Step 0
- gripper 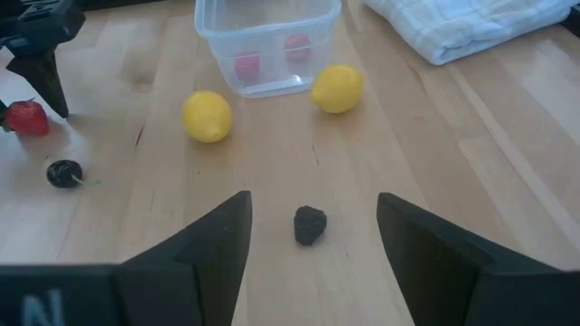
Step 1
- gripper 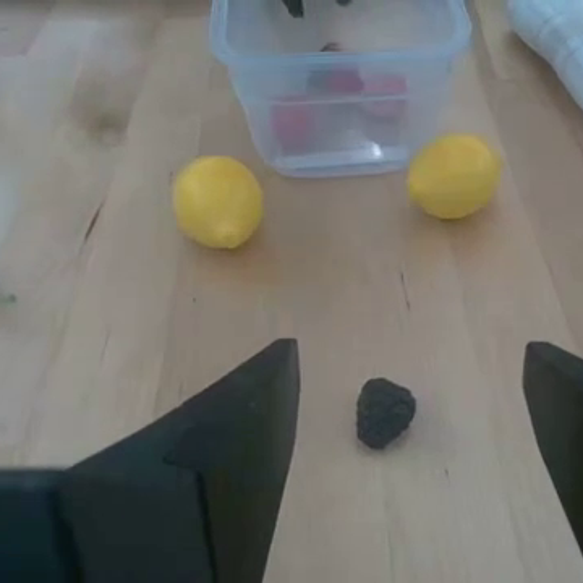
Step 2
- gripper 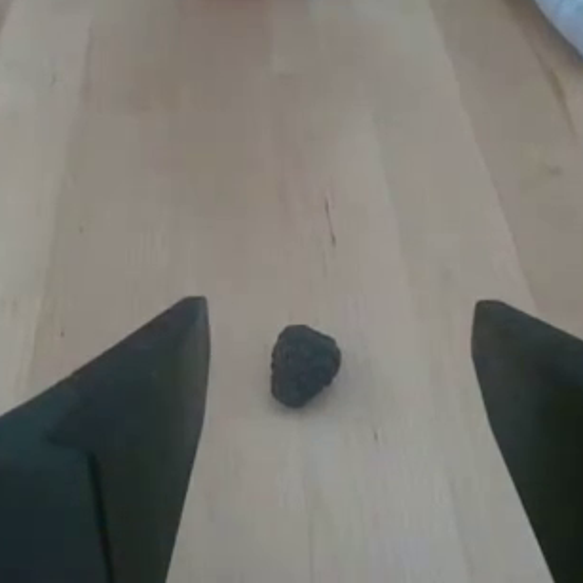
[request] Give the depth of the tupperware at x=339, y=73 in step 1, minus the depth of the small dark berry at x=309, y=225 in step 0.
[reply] 33 millimetres.
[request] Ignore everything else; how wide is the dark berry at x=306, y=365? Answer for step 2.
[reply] Approx. 22 millimetres.
